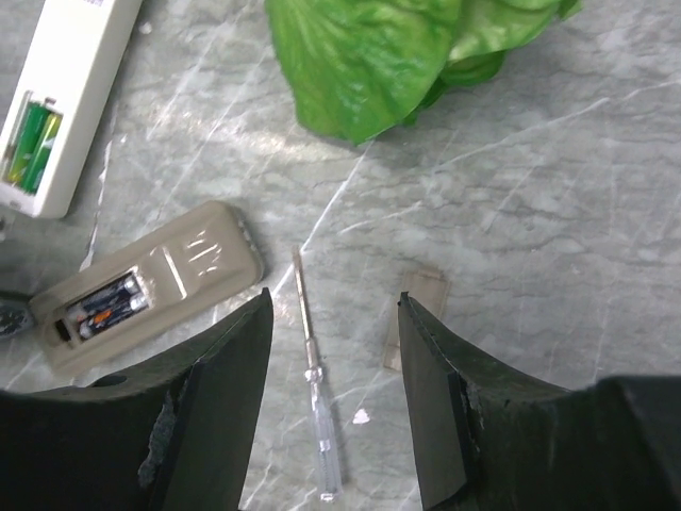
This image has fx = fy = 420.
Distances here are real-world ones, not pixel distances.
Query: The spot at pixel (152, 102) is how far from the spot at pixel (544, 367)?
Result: 25.6 centimetres
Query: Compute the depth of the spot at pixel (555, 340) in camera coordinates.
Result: 21.8 centimetres
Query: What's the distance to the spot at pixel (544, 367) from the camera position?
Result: 21.9 centimetres
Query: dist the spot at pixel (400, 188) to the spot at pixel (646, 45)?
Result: 13.9 centimetres
